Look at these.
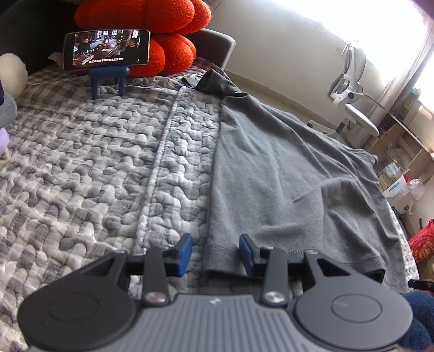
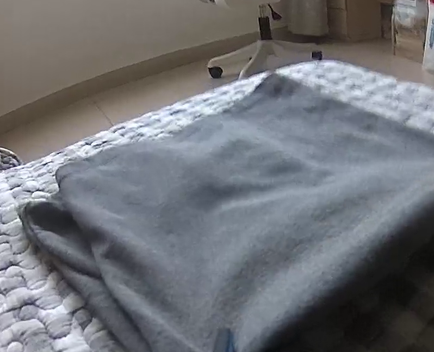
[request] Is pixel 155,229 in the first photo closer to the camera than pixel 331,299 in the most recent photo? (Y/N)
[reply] N
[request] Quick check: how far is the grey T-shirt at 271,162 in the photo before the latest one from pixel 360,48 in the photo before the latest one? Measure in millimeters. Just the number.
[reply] 1640
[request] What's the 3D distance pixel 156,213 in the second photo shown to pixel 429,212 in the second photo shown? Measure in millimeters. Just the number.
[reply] 170
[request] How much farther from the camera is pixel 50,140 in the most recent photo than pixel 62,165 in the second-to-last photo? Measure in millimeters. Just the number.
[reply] 1511
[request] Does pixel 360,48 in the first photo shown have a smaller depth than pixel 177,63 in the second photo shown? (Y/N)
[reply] Y
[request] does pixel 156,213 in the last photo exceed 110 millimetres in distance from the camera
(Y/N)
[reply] Y
